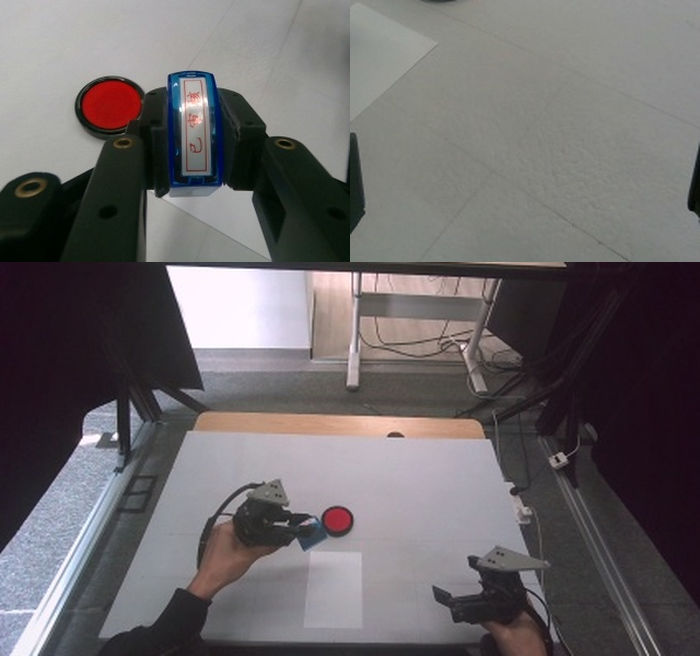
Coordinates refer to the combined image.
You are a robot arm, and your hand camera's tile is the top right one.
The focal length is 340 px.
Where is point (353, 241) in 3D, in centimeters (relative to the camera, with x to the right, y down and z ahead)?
(-9.3, 6.0, 17.6)

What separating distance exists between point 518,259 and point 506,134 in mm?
74

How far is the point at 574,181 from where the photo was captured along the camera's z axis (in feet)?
0.627

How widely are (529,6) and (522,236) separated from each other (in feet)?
0.607

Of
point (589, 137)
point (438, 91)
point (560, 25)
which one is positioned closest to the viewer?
point (589, 137)

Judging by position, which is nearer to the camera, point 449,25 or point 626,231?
point 626,231

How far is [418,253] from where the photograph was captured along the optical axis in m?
0.172

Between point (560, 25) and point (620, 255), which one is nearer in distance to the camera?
point (620, 255)

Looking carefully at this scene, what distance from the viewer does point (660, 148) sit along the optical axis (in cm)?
20.0

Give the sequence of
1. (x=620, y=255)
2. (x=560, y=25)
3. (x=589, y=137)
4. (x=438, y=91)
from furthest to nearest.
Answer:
1. (x=560, y=25)
2. (x=438, y=91)
3. (x=589, y=137)
4. (x=620, y=255)

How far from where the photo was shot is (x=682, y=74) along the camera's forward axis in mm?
229

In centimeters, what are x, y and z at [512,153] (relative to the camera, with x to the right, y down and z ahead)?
(-0.8, 1.3, 20.2)

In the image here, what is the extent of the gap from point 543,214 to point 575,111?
0.071 m

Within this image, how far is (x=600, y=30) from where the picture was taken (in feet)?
0.837

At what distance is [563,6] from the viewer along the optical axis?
272 mm

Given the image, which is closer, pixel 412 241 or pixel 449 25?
pixel 412 241

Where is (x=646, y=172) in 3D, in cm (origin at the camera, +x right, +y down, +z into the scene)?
(6.7, 2.3, 19.3)

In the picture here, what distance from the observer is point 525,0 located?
278 millimetres

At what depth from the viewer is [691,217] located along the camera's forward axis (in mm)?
178

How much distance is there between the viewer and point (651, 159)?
0.197 m

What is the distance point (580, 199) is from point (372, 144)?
0.134 metres

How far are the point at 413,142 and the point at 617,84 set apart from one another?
0.138 metres

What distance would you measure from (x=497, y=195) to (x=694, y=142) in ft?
0.384
